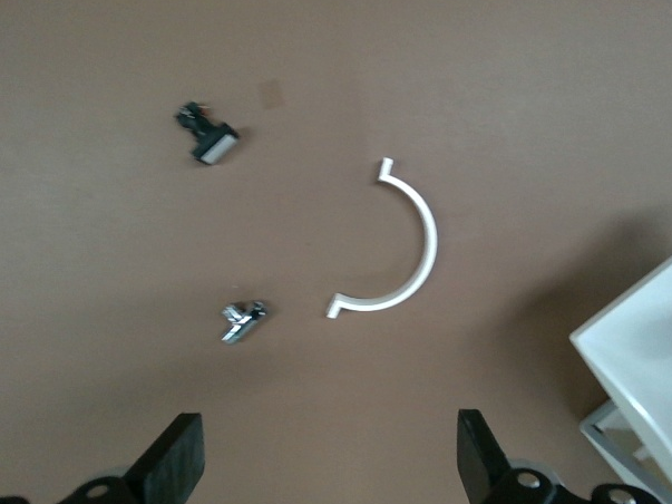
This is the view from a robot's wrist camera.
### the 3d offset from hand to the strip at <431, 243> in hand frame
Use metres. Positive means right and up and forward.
(+0.093, +0.049, +0.342)

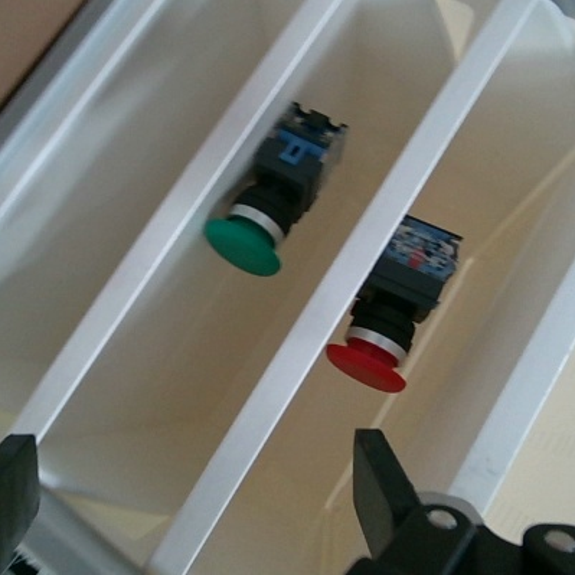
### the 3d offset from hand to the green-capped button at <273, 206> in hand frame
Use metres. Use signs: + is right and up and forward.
(+0.028, +0.067, +0.090)

